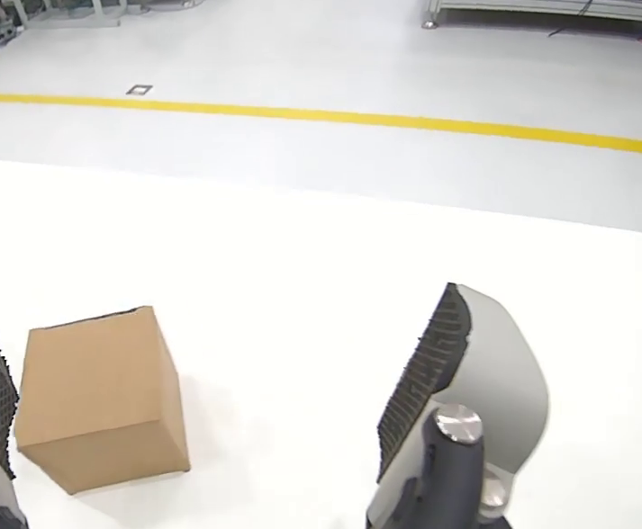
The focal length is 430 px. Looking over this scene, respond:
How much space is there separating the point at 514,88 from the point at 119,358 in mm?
2332

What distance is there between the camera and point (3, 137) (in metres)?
1.98

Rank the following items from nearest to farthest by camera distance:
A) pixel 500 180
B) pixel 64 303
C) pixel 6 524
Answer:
pixel 6 524, pixel 64 303, pixel 500 180

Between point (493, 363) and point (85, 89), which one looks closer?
point (493, 363)

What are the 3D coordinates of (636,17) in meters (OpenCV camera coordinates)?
(1.614, -1.267, 2.547)

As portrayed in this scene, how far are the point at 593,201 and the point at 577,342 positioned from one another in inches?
56.43

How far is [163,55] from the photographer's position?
2.64 m

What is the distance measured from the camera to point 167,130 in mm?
1965

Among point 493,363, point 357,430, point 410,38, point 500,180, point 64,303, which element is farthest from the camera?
point 410,38

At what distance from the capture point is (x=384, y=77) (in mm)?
2300

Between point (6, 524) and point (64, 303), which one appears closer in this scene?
point (6, 524)

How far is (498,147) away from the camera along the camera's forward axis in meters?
1.83

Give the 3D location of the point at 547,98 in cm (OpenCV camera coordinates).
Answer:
(95.9, -70.8, 211.2)

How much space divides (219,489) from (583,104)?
229.9 cm

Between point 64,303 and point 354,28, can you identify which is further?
point 354,28

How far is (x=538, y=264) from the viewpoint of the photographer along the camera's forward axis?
16.33 inches

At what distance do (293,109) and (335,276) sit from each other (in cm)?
182.7

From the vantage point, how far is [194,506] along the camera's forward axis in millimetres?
254

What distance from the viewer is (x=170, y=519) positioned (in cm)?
24.7

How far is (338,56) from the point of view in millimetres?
2507

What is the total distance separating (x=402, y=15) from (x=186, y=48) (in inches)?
53.93

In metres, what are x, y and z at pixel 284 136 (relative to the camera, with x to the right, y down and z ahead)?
(-0.169, -0.535, 1.894)

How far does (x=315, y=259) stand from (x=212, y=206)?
145mm
